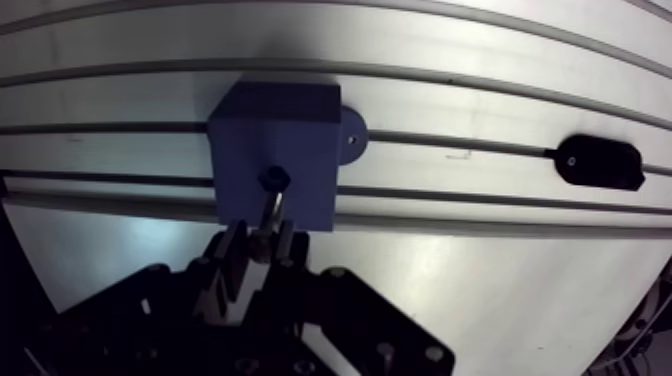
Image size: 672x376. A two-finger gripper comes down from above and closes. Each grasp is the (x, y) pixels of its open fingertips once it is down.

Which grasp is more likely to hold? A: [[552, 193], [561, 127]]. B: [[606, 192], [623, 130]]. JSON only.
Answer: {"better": "B", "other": "slips"}

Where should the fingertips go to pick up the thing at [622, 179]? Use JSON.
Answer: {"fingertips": [[587, 194], [616, 128]]}

